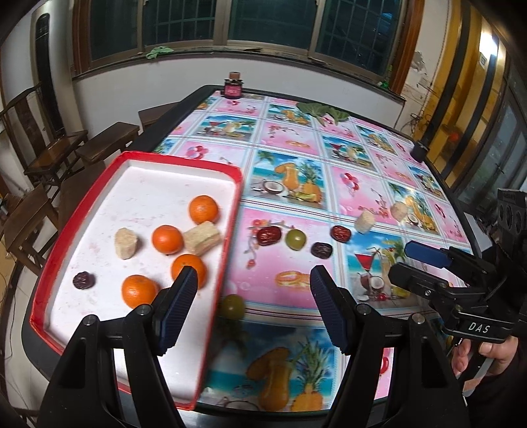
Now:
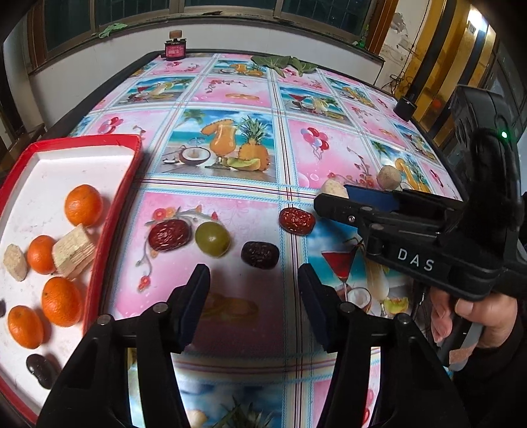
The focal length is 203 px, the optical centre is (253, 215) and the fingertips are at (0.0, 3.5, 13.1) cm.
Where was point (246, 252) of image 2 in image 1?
[314, 249]
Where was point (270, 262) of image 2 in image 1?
[328, 254]
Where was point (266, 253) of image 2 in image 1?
[327, 250]
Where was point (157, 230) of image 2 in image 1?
[262, 232]
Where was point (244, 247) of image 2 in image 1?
[313, 246]
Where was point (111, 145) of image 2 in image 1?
[212, 170]
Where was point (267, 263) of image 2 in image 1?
[326, 255]
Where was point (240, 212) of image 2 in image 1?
[308, 227]
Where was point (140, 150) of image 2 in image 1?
[242, 179]
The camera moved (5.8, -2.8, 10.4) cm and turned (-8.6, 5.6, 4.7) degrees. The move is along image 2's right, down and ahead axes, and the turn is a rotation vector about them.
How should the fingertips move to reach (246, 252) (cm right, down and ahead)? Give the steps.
Same point in image 1: (314, 249)
Lens distortion: too large to triangulate
Estimated depth ≈ 14.0 cm
Right of the camera = (x − centre x) × depth ÷ focal length = (246 − 253) × 14.0 ÷ 203 = -0.5 cm
Down from the camera = (y − centre y) × depth ÷ focal length = (252 − 215) × 14.0 ÷ 203 = 2.6 cm
Offset = (right, down, depth) − fingertips = (-0.5, 2.6, 14.0) − (0.0, 3.5, 13.1) = (-0.5, -0.9, 0.9) cm
Is that point where the fingertips would close? maybe
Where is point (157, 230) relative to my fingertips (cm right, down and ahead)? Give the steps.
Same point in image 1: (262, 232)
Lens distortion: too large to triangulate
Estimated depth ≈ 13.3 cm
Right of the camera ≈ -6.8 cm
Down from the camera ≈ 1.1 cm
Offset = (right, down, depth) − fingertips = (-6.8, 1.1, 13.3) − (0.0, 3.5, 13.1) = (-6.8, -2.4, 0.2) cm
Is that point where the fingertips would close? no
